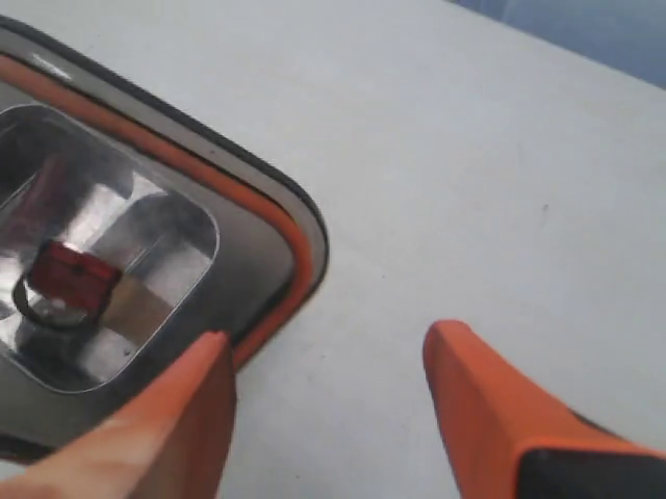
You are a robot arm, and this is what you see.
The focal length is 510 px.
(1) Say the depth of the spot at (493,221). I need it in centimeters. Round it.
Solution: 44 cm
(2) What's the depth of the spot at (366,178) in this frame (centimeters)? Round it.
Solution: 45 cm
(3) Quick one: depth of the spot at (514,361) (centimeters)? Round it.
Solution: 39 cm
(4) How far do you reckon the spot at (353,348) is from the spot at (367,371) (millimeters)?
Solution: 20 mm
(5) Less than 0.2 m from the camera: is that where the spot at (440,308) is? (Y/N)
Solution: N
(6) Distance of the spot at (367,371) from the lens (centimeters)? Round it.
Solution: 38 cm
